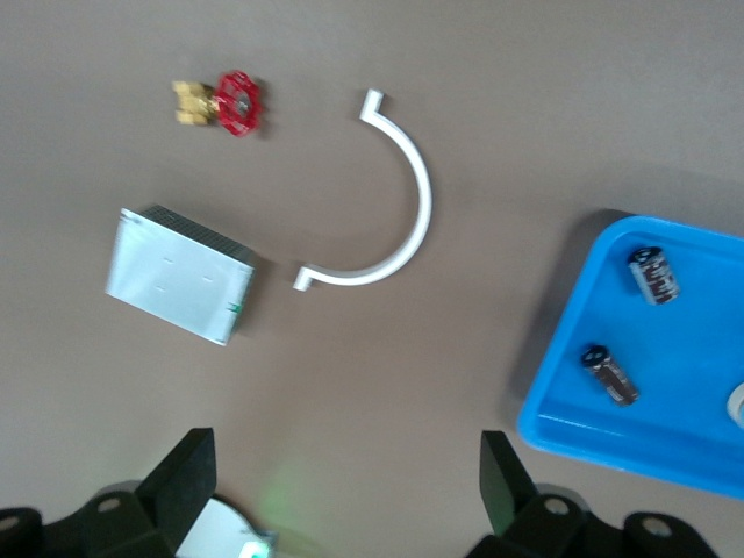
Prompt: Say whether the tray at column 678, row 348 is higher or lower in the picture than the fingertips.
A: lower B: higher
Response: B

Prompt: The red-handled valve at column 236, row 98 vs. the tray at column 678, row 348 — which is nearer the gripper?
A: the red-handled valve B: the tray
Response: A

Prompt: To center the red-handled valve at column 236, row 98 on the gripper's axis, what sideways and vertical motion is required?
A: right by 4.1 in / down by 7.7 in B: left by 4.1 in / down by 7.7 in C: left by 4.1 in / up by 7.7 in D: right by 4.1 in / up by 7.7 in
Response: C

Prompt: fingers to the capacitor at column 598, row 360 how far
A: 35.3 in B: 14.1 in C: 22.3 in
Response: B

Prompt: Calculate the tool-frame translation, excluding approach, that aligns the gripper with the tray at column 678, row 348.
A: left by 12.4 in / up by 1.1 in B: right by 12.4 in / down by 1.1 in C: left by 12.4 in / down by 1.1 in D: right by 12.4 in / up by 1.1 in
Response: B

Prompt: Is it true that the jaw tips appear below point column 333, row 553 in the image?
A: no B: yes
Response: A

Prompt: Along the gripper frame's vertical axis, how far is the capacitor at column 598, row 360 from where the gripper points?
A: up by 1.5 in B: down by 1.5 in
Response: B

